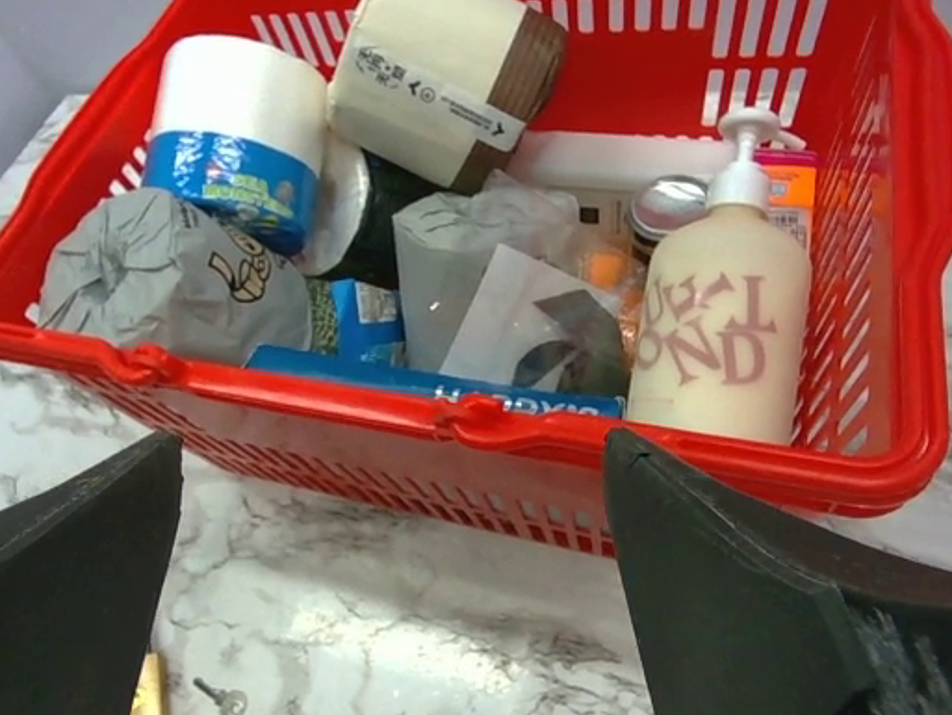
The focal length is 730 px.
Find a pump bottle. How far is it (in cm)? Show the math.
Location: (717, 368)
Opposite edges: (651, 259), (809, 282)
Size in the image = sqrt((809 - 651)^2 + (282 - 259)^2) = 160 px
True size: about 7.4 cm
Distance = focal length * true size / size in the image = 730 * 7.4 / 160 = 33.8 cm
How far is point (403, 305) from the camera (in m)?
0.434
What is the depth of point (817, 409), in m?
0.331
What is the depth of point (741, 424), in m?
0.324
